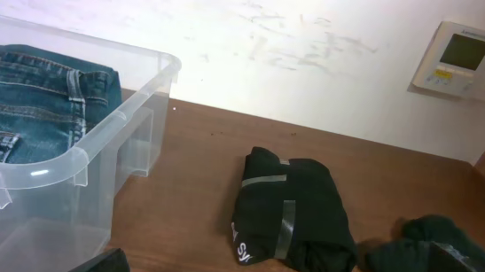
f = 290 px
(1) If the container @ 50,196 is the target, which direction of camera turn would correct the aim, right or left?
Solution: Left.
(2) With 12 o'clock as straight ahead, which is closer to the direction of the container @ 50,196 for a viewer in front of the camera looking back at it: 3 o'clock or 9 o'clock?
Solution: 3 o'clock.
